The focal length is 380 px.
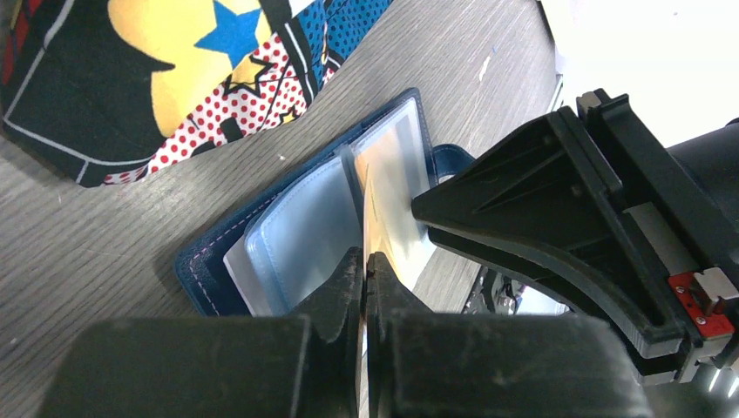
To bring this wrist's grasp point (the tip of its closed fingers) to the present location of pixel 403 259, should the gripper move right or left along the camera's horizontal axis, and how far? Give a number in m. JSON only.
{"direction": "right", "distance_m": 0.021}

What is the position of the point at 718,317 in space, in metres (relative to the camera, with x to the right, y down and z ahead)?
(0.103, 0.031, 0.110)

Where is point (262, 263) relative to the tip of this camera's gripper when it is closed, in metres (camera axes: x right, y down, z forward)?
(-0.030, -0.002, -0.033)

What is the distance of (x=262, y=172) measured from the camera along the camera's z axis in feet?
0.433

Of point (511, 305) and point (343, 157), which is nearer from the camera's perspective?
point (343, 157)

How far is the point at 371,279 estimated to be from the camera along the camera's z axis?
108 mm

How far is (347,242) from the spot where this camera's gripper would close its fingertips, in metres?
0.013

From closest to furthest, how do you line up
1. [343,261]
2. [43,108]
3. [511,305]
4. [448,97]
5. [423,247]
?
[43,108]
[343,261]
[423,247]
[448,97]
[511,305]

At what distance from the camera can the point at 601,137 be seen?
0.150 meters

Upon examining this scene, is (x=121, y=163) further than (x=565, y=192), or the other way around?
(x=565, y=192)

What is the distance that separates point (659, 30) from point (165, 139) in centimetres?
62.6

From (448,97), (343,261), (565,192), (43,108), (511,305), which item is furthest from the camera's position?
(511,305)

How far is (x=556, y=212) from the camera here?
5.90 inches

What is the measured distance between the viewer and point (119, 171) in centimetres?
8.3

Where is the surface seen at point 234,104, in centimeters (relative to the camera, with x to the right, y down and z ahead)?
(-4.1, -3.3, 11.4)

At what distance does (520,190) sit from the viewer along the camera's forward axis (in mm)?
164

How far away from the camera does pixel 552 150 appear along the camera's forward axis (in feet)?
0.538

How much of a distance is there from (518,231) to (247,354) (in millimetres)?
142

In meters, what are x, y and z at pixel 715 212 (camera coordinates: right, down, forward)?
(0.108, 0.000, 0.116)

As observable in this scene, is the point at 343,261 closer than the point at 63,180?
No

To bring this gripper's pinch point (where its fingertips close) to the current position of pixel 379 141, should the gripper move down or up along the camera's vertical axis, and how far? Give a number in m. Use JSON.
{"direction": "up", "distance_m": 0.050}

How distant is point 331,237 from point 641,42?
0.575 m

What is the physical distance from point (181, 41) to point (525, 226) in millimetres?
135

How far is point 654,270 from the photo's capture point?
117mm

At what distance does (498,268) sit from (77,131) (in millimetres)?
178

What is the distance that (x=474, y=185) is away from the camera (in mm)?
182

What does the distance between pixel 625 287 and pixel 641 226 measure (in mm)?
24
